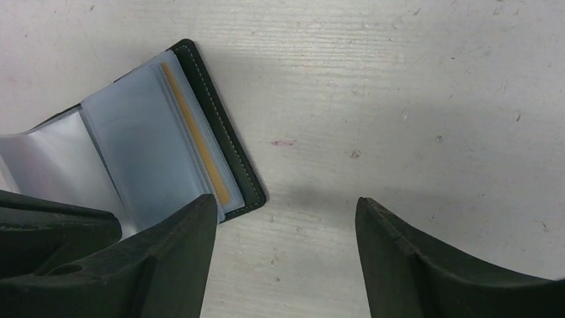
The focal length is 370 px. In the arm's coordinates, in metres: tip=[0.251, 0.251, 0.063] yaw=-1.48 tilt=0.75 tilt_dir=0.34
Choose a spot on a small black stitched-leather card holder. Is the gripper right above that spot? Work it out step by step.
Small black stitched-leather card holder: pixel (140, 150)
Going straight down, the gripper lands at: (309, 175)
Offset right in the image ≈ -0.095 m
Offset up in the image ≈ 0.014 m
Image right, in the arm's axes = (cos(yaw), sin(yaw)) = (cos(-1.48), sin(-1.48)) = (0.091, -0.996)
Image up, in the arm's axes = (-sin(yaw), cos(yaw)) = (0.996, 0.091)
Move = offset right · image right + offset up · image up = -0.095 · (0.091, -0.996) + 0.014 · (0.996, 0.091) = (0.005, 0.096) m
Goal = tip + move = (0.251, 0.251) + (0.005, 0.096) = (0.256, 0.347) m
Distance to move = √(0.005² + 0.096²) = 0.096 m
Lined up (within 0.02 m)? 0.096 ≥ 0.02, so no
